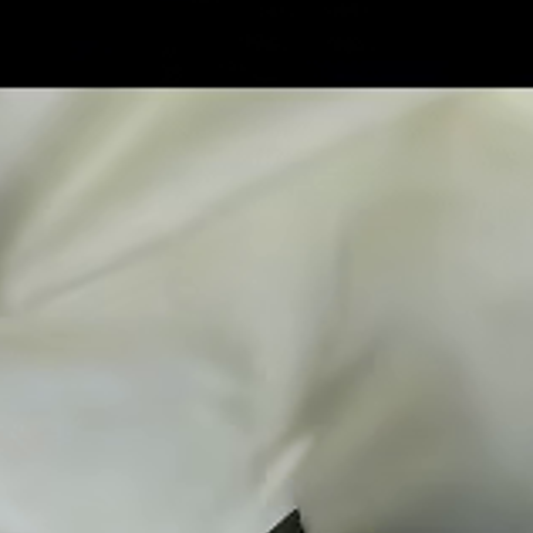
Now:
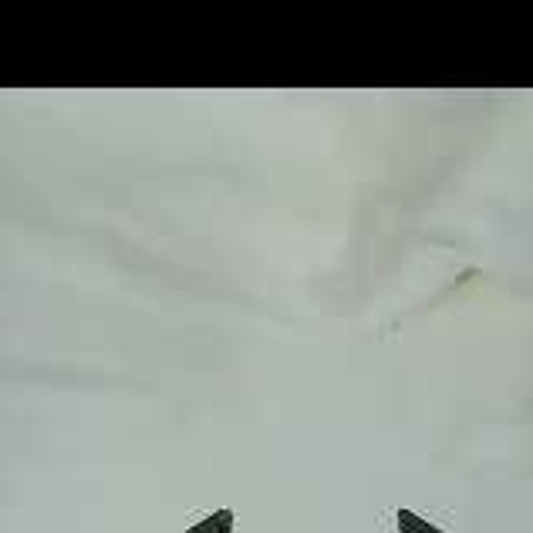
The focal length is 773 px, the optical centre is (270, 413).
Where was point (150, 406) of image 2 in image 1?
[53, 369]
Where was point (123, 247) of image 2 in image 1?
out of view
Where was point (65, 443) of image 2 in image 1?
out of view
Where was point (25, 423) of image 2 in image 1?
out of view
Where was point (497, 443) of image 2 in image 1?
out of view
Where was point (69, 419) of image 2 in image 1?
out of view
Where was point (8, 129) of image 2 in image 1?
out of view
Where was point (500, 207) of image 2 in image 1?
out of view
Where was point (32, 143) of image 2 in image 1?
out of view
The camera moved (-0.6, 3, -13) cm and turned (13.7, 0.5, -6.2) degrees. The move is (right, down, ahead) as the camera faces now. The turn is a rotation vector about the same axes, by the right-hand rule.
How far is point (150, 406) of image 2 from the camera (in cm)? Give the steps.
Match in image 1: (53, 369)
Lens distortion: small
Corrected for the turn = (53, 369) rotated by (-13.7, -0.5, 6.2) degrees = (39, 531)
Disparity in y = 531 - 406 = 125 px
Pixels from centre = 531 - 413 = 118 px
Depth = (focal length * move down - pixels from centre * move ahead) / disparity = (773 * 3 - 118 * (-13)) / 125 = (2319 - (-1534)) / 125 = 3853 / 125 = 30.8 cm
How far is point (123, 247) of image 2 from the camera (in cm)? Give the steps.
Match in image 1: out of view, so can't triangulate
Depth: about 28.7 cm
